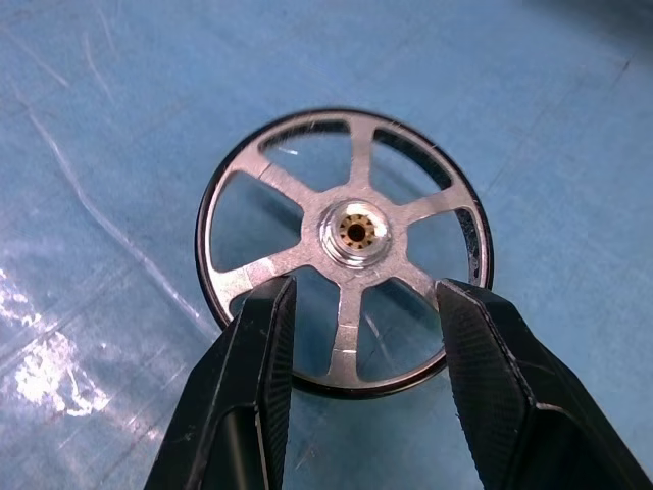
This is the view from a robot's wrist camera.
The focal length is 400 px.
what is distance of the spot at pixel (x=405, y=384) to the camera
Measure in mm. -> approx. 117 mm
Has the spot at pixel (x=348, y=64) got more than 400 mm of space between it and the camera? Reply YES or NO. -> NO
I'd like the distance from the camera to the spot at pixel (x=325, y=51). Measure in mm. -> approx. 217 mm
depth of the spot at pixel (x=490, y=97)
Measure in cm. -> approx. 22.2 cm
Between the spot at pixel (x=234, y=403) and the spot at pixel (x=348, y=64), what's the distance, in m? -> approx. 0.198 m
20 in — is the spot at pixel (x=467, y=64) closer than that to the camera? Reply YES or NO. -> YES
